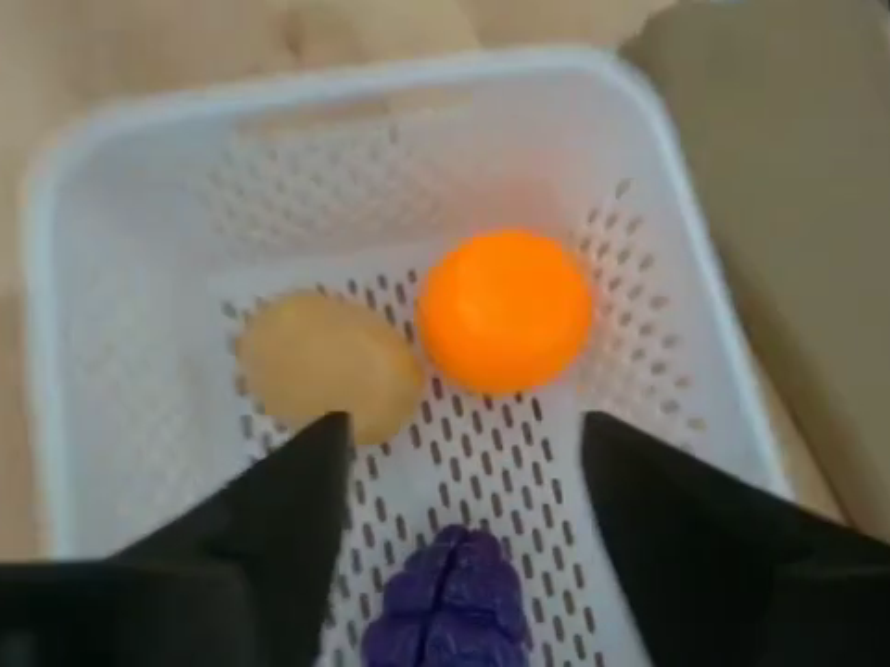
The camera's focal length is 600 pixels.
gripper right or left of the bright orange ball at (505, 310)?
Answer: left
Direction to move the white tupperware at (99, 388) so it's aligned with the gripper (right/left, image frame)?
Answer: right
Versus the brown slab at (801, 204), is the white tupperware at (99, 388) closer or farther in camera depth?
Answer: closer
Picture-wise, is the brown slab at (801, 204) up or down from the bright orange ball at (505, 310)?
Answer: up
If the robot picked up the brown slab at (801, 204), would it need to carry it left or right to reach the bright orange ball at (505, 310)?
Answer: left
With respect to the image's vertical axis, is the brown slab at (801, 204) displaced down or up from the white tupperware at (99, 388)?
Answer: up
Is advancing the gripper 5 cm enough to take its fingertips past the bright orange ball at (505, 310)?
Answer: no
